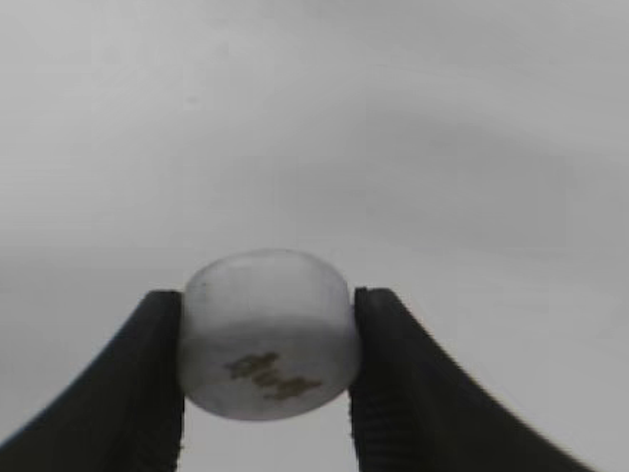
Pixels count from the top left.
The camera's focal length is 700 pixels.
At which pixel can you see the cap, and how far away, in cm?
270,332, 9.9 centimeters

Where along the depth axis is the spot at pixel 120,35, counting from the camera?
It's about 26.6 centimeters away.

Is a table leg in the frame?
no

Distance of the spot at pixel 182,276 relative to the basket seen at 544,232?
I can't see the basket here.

